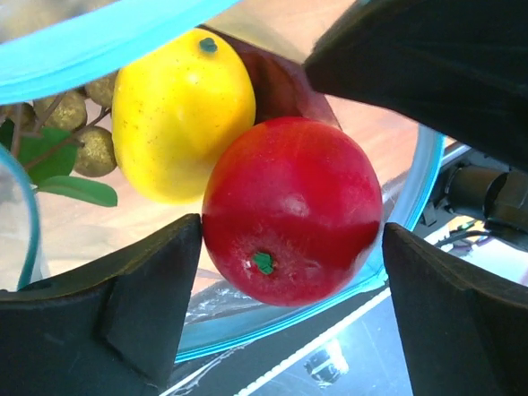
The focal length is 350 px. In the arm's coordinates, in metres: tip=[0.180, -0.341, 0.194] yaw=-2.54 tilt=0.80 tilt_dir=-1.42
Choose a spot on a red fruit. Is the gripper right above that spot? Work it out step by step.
Red fruit: pixel (293, 201)
Where the gripper would land: (290, 227)
Offset right in the picture ≈ -0.010 m
Offset up in the picture ≈ 0.018 m
Picture right, in the arm's axes = (cos(yaw), sin(yaw)) = (cos(-2.54), sin(-2.54)) = (-0.824, -0.566)
Picture up, in the arm's axes = (-sin(yaw), cos(yaw)) = (0.566, -0.824)
Move = offset right · picture right + offset up · picture up = -0.010 · (-0.824, -0.566) + 0.018 · (0.566, -0.824) = (0.018, -0.009) m
New position = tip + move = (0.180, -0.341) + (0.018, -0.009) = (0.198, -0.350) m
Distance to move = √(0.018² + (-0.009)²) = 0.02012 m
Lined up (within 0.02 m)? 0.02012 ≥ 0.02, so no
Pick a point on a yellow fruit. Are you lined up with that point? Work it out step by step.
Yellow fruit: pixel (184, 99)
Where the gripper would land: (290, 227)
Offset right in the picture ≈ -0.039 m
Offset up in the picture ≈ 0.053 m
Picture right, in the arm's axes = (cos(yaw), sin(yaw)) = (cos(-2.54), sin(-2.54)) = (-0.824, -0.566)
Picture up, in the arm's axes = (-sin(yaw), cos(yaw)) = (0.566, -0.824)
Move = offset right · picture right + offset up · picture up = -0.039 · (-0.824, -0.566) + 0.053 · (0.566, -0.824) = (0.062, -0.022) m
New position = tip + move = (0.180, -0.341) + (0.062, -0.022) = (0.242, -0.363) m
Distance to move = √(0.062² + (-0.022)²) = 0.066 m
Lined up (within 0.02 m)? 0.066 ≥ 0.02, so no
